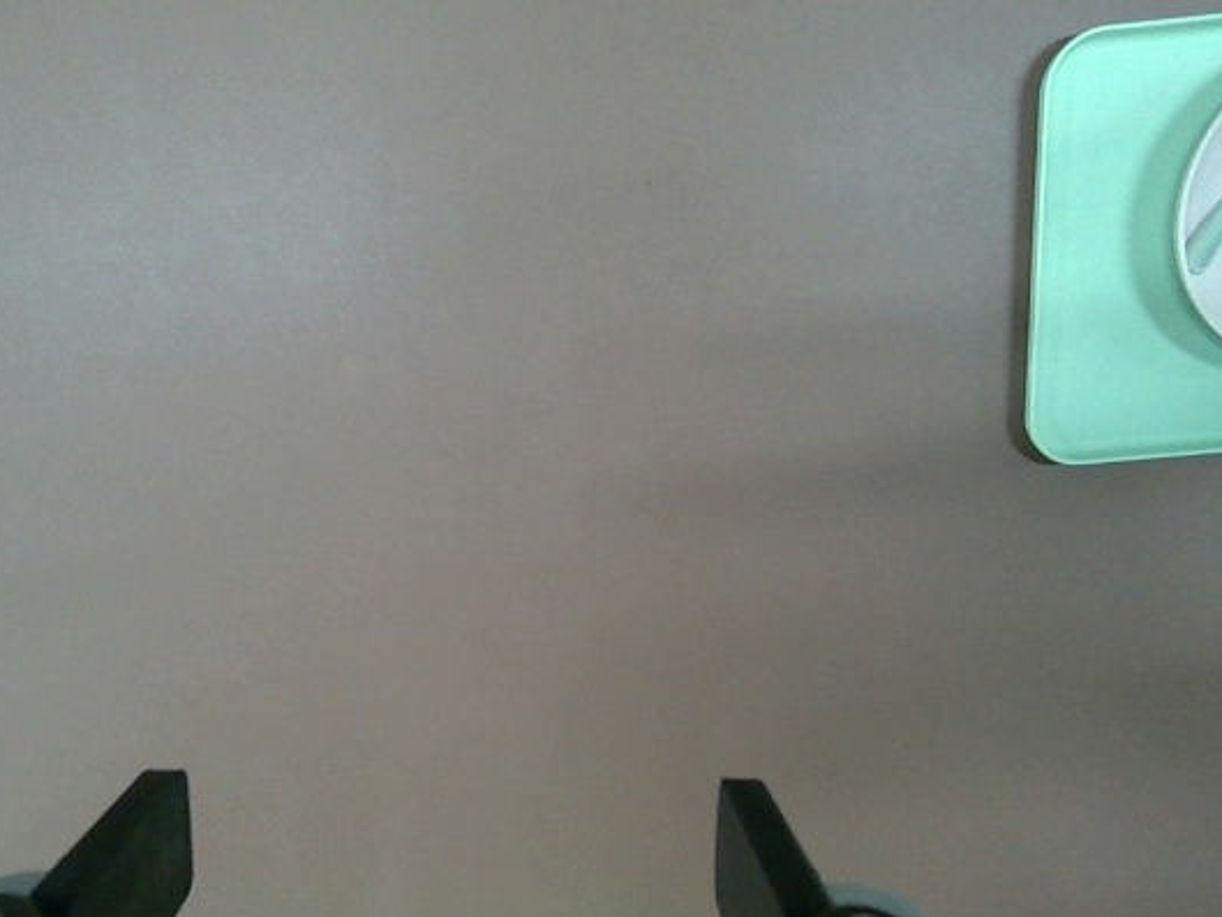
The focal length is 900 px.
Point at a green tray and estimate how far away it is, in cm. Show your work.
Location: (1133, 377)
Endpoints: (1134, 24), (1134, 458)
Size in the image = 458 - 24 = 434 px
Physical size ~ 26.5 cm
Distance = focal length * physical size / size in the image = 900 * 26.5 / 434 = 55.0 cm
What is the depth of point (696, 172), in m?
0.555
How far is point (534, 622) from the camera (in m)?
0.623
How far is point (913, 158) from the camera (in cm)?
55.1
